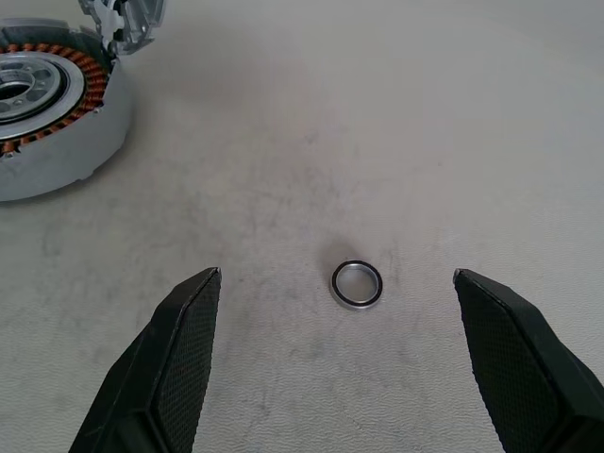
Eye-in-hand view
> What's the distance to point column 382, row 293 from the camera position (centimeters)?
14.6 cm
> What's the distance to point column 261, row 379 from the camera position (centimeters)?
12.7 cm
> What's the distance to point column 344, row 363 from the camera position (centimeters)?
13.1 cm
